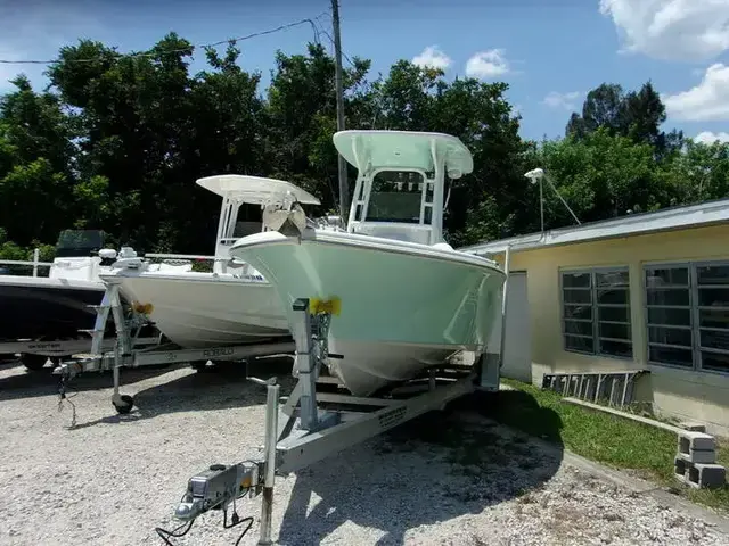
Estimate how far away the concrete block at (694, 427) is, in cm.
453.5
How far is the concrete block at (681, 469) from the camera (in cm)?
438.5
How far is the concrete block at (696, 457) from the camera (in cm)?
424.2
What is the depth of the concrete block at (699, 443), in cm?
424.2
